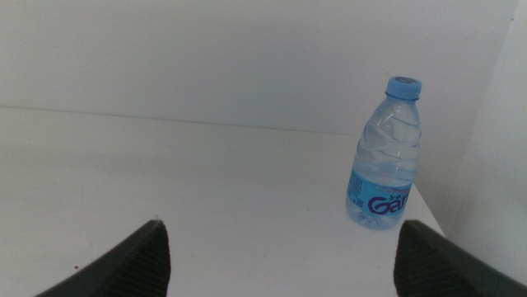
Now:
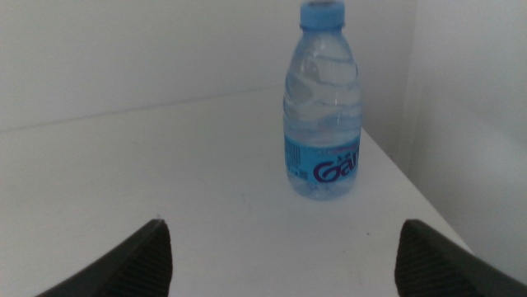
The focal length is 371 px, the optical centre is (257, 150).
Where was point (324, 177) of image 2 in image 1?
[375, 209]
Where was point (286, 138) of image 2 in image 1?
[353, 171]
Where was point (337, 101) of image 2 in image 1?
[399, 153]
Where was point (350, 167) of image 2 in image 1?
[398, 207]
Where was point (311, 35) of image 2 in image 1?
[392, 101]
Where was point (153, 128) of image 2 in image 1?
[241, 142]
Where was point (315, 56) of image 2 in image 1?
[391, 116]
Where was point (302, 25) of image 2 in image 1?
[387, 92]
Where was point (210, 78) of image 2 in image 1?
[294, 115]
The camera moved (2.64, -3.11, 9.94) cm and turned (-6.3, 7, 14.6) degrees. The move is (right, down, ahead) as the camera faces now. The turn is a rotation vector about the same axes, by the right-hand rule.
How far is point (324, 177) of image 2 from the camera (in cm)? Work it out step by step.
Same point in image 1: (375, 209)
Lens distortion: small
Corrected for the turn = (375, 209) rotated by (6.3, -7, -14.6) degrees = (332, 142)
Shift in y = 142 − 177 = -35 px
Pixels from centre = 142 − 150 = -8 px
Depth = (focal length × move down − pixels from centre × move ahead) ÷ shift = (371 × (-3.11) − (-8) × 9.94) ÷ (-35) = (-1153.81 − (-79.52)) ÷ (-35) = -1074.29 ÷ (-35) = 30.7 cm
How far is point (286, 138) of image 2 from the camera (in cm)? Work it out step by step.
Same point in image 1: (353, 171)
Lens distortion: small
Corrected for the turn = (353, 171) rotated by (6.3, -7, -14.6) degrees = (304, 112)
Shift in y = 112 − 138 = -26 px
Pixels from centre = 112 − 150 = -38 px
Depth = (focal length × move down − pixels from centre × move ahead) ÷ shift = (371 × (-3.11) − (-38) × 9.94) ÷ (-26) = (-1153.81 − (-377.72)) ÷ (-26) = -776.09 ÷ (-26) = 29.8 cm
